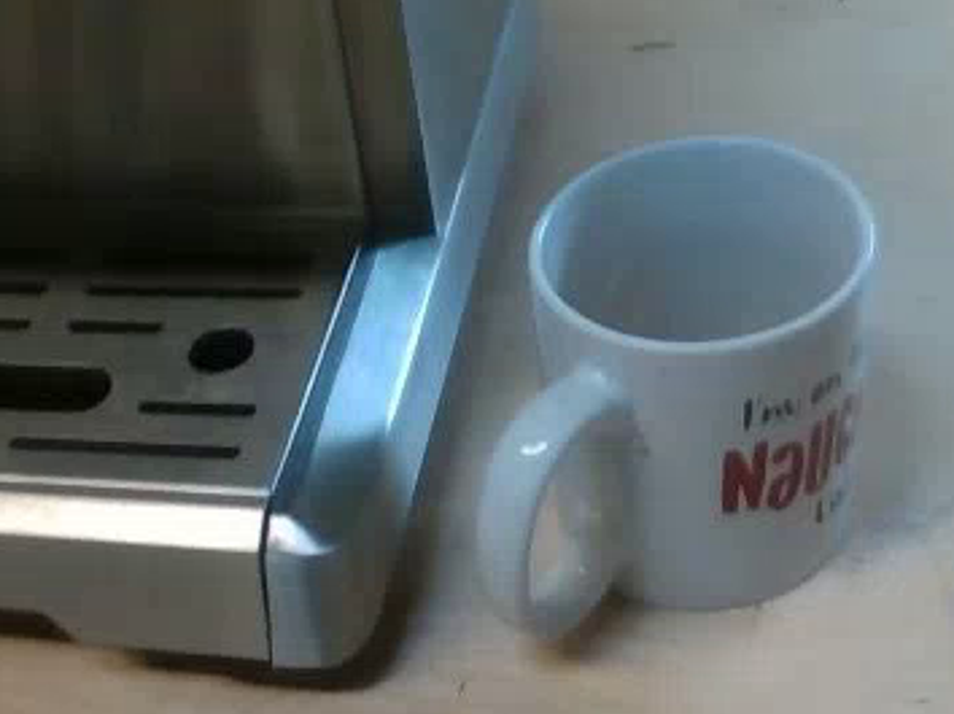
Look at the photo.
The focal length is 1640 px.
Q: To push the white mug at [704, 383] off the farther of the photo's left and right edges, which side of it do I poke, left or right?
A: right
Q: Compared with the spot now at the image centre, does the white mug at [704, 383] slip out of the picture earlier or later when the camera turns right?
A: later
